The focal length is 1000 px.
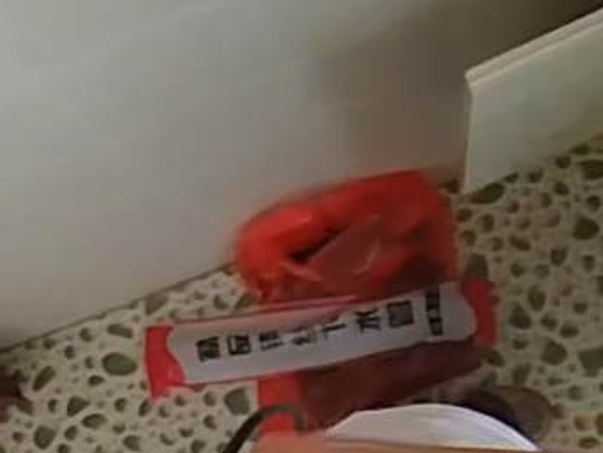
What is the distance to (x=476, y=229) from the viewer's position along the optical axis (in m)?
1.290

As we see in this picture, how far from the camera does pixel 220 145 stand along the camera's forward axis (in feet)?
3.229

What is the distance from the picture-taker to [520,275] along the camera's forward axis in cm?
127.6

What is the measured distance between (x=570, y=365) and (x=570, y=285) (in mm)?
101

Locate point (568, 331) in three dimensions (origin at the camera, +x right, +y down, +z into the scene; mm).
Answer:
(341, 134, 1256)

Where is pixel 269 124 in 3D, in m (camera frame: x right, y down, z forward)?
(-0.030, -0.096, 0.975)

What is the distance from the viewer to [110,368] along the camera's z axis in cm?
132.4

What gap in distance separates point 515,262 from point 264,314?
0.329 metres

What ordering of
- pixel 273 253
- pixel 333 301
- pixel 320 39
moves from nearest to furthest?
1. pixel 320 39
2. pixel 273 253
3. pixel 333 301

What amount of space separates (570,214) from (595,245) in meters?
0.050

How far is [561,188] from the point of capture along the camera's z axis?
127.9cm

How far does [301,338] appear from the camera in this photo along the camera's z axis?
4.124ft

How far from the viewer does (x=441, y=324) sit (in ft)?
4.023

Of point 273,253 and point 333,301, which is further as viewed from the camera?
point 333,301

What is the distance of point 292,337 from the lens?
49.42 inches

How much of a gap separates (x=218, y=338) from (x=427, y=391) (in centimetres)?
27.8

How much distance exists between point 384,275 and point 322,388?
0.561 feet

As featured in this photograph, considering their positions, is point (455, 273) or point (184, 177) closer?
point (184, 177)

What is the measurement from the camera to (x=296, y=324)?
1.266 m

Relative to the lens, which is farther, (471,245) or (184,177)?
(471,245)

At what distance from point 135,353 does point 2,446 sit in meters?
0.222

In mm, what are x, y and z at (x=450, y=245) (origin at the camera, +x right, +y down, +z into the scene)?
(187, 24, 1250)

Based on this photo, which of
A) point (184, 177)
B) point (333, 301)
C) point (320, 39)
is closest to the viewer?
point (320, 39)
